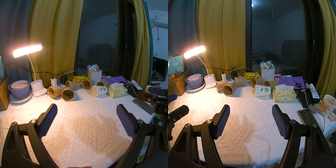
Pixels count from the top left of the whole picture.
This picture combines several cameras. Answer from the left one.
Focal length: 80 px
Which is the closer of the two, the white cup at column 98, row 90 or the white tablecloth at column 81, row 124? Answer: The white tablecloth
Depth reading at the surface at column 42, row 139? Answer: 196 millimeters
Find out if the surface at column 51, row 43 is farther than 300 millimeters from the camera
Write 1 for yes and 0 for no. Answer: 1
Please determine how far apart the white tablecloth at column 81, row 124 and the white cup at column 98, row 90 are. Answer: 228 millimeters
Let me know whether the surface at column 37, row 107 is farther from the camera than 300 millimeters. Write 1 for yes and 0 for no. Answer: 1
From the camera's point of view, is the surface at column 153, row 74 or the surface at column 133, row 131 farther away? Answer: The surface at column 153, row 74
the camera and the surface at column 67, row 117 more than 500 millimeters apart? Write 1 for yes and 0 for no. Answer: 0
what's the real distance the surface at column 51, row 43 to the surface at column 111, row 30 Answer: 876 millimeters
